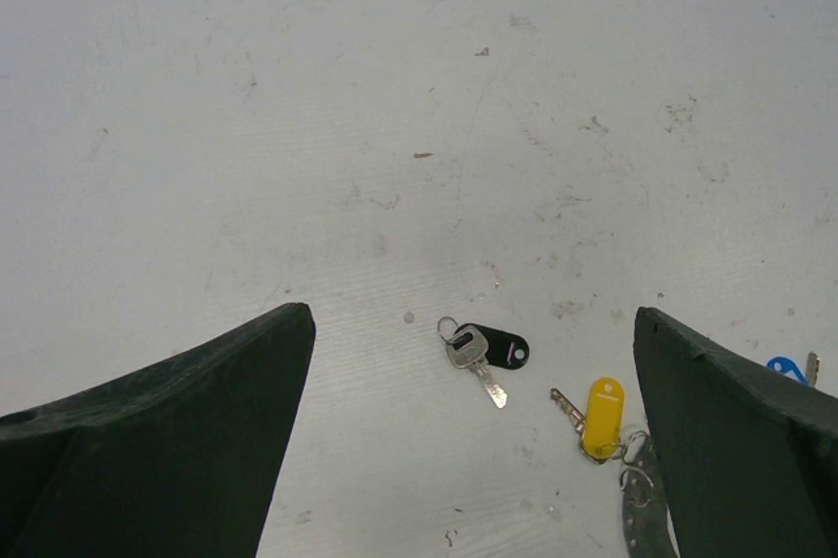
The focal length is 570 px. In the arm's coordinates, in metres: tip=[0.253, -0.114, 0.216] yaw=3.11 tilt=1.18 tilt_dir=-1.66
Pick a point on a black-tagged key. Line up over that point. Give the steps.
Black-tagged key: pixel (507, 355)
Where the gripper would land: (436, 373)
Error right in the picture ≈ 0.044 m
Error up in the picture ≈ 0.012 m
Picture right, in the arm's axes = (cos(yaw), sin(yaw)) = (cos(3.11), sin(3.11)) = (-1.000, 0.032)
Picture up, in the arm's axes = (-sin(yaw), cos(yaw)) = (-0.032, -1.000)
Move = error right · picture right + error up · picture up = 0.044 · (-1.000, 0.032) + 0.012 · (-0.032, -1.000) = (-0.044, -0.011) m
New position = tip + move = (0.253, -0.114) + (-0.044, -0.011) = (0.209, -0.125) m
Distance to move = √((-0.044)² + (-0.011)²) = 0.045 m
Lined up before the move (within 0.02 m)? 0.045 ≥ 0.02, so no
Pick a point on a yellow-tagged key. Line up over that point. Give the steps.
Yellow-tagged key: pixel (606, 391)
Where the gripper would land: (436, 373)
Error right in the picture ≈ 0.107 m
Error up in the picture ≈ -0.009 m
Picture right, in the arm's axes = (cos(yaw), sin(yaw)) = (cos(3.11), sin(3.11)) = (-1.000, 0.032)
Picture up, in the arm's axes = (-sin(yaw), cos(yaw)) = (-0.032, -1.000)
Move = error right · picture right + error up · picture up = 0.107 · (-1.000, 0.032) + (-0.009) · (-0.032, -1.000) = (-0.107, 0.012) m
New position = tip + move = (0.253, -0.114) + (-0.107, 0.012) = (0.146, -0.102) m
Distance to move = √((-0.107)² + 0.012²) = 0.108 m
Lined up before the move (within 0.02 m)? 0.108 ≥ 0.02, so no
